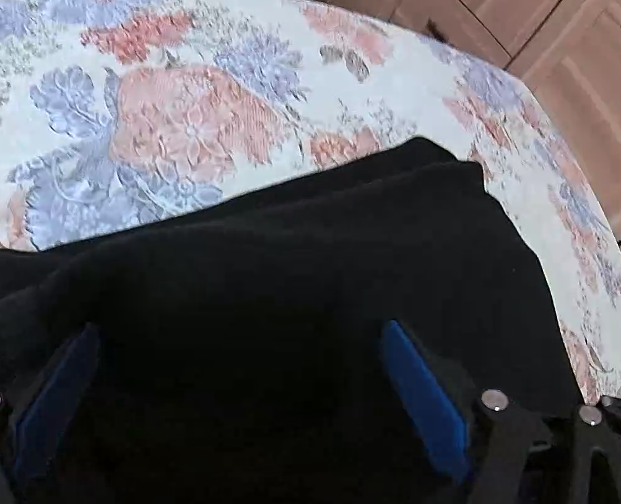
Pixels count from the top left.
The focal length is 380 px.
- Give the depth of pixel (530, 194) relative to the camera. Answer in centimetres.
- 37.0 cm
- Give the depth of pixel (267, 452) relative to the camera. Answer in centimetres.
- 14.2 cm
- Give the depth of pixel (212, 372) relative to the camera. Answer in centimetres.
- 13.6 cm
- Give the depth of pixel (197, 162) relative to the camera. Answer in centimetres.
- 21.1 cm
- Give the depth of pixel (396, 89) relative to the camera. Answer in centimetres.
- 34.4 cm
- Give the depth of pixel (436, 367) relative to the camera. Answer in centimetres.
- 9.5 cm
